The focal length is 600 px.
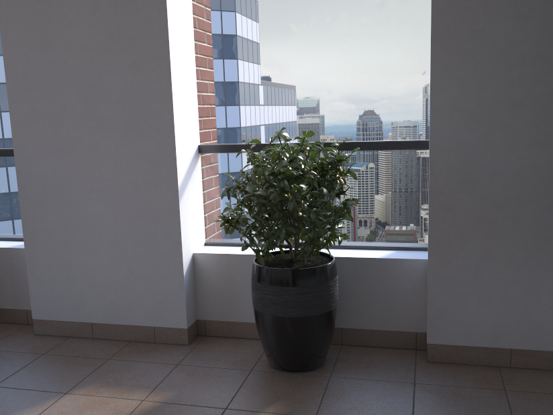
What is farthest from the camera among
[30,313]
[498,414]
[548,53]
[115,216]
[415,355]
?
[30,313]

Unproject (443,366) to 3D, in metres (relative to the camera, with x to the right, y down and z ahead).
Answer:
(0.84, 0.79, 2.96)

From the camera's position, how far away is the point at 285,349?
2.88 metres

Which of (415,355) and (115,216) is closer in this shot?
(415,355)

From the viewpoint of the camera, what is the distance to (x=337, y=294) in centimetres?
296

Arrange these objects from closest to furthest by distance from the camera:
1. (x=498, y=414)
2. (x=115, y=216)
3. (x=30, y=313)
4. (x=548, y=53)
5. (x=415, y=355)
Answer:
(x=498, y=414), (x=548, y=53), (x=415, y=355), (x=115, y=216), (x=30, y=313)

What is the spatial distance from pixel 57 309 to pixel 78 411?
40.7 inches

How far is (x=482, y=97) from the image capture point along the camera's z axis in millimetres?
2750

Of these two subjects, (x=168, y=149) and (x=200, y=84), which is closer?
(x=168, y=149)

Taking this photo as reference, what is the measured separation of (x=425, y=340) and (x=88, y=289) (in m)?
1.92

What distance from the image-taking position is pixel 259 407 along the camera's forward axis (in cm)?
260

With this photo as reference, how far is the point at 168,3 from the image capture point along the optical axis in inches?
120

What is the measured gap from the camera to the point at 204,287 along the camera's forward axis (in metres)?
3.42

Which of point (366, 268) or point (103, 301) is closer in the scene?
point (366, 268)

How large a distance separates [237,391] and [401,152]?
150 centimetres

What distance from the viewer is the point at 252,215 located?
275 centimetres

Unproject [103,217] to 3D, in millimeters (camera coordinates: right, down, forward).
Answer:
(-969, 59, 3332)

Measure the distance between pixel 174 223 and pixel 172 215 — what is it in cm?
5

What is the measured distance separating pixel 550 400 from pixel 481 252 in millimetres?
715

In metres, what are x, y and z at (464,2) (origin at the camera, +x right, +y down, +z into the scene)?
(0.84, -0.92, 2.70)

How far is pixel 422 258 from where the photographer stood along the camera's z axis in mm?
3106

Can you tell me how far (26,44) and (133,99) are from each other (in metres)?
0.70

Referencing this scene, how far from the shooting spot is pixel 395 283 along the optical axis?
314cm
